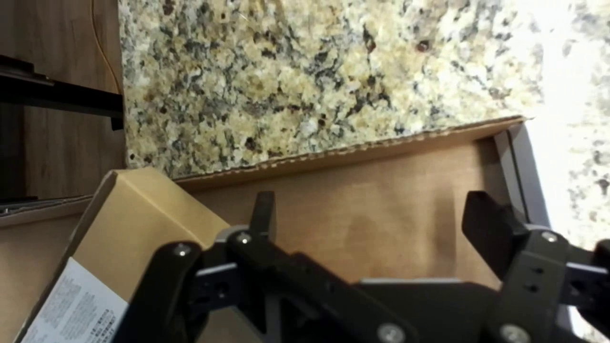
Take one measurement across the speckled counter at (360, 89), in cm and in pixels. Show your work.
True size ≈ 25.3 cm
Edges: (123, 89), (542, 89)
Size in the image = 542 - 123 = 419 px
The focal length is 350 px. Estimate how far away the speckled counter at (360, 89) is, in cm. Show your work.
Distance from the camera = focal length * true size / size in the image = 350 * 25.3 / 419 = 21.1 cm
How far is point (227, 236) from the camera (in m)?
0.119
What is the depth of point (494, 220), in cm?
13.6
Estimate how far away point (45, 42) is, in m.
1.394
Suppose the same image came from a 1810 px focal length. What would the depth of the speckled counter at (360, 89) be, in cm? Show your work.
Distance from the camera = focal length * true size / size in the image = 1810 * 25.3 / 419 = 109.3 cm
